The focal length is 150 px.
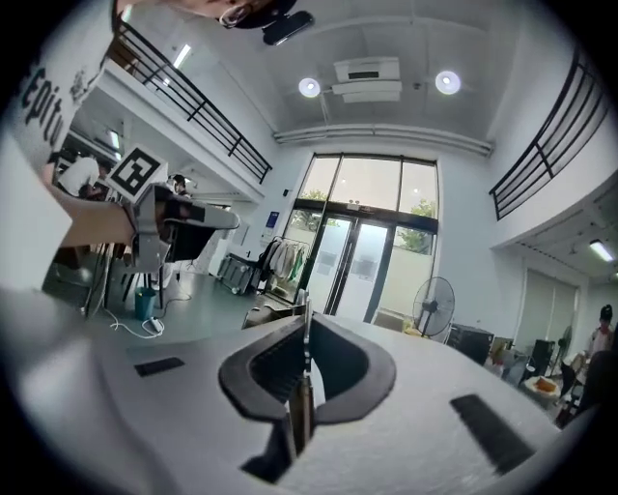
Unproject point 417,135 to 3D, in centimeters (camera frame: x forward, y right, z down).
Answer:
(259.6, 262.1, -260.4)

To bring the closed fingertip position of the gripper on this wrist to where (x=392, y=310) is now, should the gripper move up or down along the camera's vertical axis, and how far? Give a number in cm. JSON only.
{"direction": "down", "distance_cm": 128.0}

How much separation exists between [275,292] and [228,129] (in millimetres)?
4505

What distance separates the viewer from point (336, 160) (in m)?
4.034

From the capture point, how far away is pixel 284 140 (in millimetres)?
4274

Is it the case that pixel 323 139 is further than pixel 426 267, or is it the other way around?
pixel 323 139

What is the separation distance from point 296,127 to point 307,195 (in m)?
2.965

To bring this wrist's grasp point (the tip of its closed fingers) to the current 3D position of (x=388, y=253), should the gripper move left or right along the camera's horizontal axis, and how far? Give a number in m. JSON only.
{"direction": "right", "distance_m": 1.631}

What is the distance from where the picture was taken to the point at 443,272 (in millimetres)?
2074

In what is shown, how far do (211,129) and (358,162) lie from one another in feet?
12.991

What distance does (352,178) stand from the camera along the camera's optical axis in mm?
3642

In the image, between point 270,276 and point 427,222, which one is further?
point 270,276

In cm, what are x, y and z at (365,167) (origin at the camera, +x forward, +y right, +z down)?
(359.6, 151.0, -204.4)

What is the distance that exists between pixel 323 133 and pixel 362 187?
2001 millimetres

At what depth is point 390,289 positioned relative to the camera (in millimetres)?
2610

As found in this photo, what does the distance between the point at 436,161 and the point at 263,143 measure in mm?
4986

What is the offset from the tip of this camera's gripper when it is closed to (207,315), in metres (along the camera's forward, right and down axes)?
(1.517, -1.398, 0.944)

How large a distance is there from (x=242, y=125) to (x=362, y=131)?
328.3cm

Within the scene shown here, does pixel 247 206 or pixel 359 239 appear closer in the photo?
pixel 359 239

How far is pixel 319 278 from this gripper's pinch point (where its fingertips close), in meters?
3.243

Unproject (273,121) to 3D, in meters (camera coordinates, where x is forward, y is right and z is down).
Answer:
(3.911, -1.198, -3.984)

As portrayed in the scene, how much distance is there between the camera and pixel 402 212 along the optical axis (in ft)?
9.357

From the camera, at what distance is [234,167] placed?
318.7 cm

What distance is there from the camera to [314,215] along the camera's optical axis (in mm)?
3759

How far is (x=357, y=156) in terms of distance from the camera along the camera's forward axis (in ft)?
12.352
